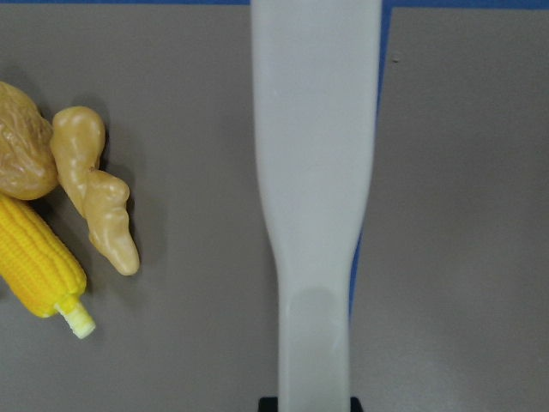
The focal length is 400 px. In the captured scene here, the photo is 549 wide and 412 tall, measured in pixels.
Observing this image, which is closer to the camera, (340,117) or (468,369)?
(340,117)

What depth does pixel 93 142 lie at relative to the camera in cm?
30.7

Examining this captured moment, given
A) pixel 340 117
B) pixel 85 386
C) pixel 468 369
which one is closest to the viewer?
pixel 340 117

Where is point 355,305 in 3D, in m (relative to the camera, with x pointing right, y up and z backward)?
(0.058, -0.073, -0.289)

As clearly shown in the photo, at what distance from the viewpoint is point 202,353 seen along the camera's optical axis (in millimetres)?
328

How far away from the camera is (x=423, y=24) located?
252 mm

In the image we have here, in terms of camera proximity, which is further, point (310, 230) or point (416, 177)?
point (416, 177)

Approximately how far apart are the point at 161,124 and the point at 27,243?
141mm

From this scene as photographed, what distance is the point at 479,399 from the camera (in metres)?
0.28

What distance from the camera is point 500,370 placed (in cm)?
27.1

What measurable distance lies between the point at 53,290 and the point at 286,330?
0.806ft

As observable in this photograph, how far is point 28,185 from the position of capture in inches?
12.15

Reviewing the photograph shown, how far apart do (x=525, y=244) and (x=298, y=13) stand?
0.22 metres

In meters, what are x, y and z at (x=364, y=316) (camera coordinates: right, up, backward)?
(0.065, -0.081, -0.289)

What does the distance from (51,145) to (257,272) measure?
18.9cm

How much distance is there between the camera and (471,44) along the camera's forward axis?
247 millimetres

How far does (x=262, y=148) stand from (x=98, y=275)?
271 millimetres

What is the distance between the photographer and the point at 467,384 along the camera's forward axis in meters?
0.28

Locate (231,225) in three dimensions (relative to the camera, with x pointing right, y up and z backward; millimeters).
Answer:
(-34, -16, -306)

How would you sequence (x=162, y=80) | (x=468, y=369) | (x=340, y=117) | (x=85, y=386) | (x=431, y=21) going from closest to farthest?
(x=340, y=117) → (x=431, y=21) → (x=468, y=369) → (x=162, y=80) → (x=85, y=386)

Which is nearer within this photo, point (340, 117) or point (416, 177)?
point (340, 117)

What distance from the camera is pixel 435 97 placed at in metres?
0.26

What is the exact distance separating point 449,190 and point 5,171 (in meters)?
0.32
